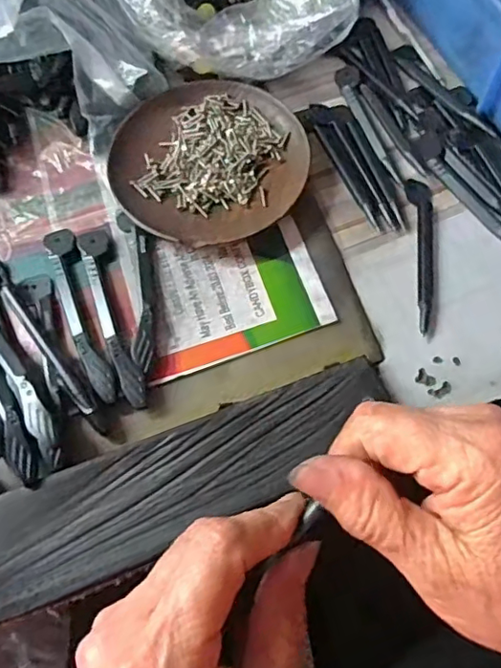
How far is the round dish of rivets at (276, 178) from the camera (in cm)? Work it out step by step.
Endpoints: (106, 164), (310, 164)
Physical size ~ 12.3 cm
Apparent size = 310 - 106 = 204 px
Focal length ~ 550 px
Depth = focal length * physical size / apparent size = 550 * 12.3 / 204 = 33.2 cm
